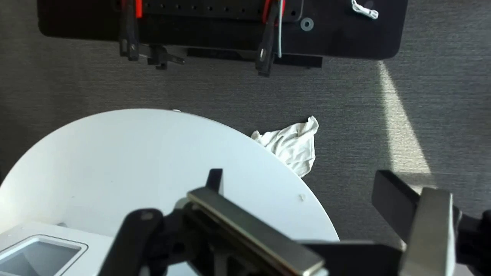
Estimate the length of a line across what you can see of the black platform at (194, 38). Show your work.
Physical span: about 54.9 cm
Edge pixels: (68, 38), (401, 38)
Span in the image = 401 - 68 = 333 px
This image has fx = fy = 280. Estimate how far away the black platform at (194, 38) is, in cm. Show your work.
Depth = focal length * physical span / span in the image = 280 * 54.9 / 333 = 46.2 cm
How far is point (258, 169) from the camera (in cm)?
64.9
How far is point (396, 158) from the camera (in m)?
1.351
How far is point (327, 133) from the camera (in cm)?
136.9
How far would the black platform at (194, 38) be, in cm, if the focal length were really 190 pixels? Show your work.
Depth = focal length * physical span / span in the image = 190 * 54.9 / 333 = 31.3 cm
